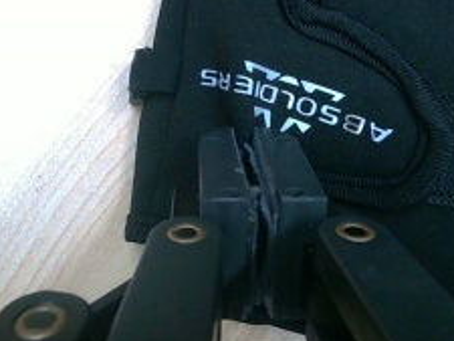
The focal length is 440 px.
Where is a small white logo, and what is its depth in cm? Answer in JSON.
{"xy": [309, 99], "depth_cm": 9.7}
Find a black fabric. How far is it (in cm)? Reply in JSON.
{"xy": [382, 43], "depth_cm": 9.7}
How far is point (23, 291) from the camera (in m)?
0.11
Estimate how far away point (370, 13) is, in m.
0.10
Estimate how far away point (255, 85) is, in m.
0.10
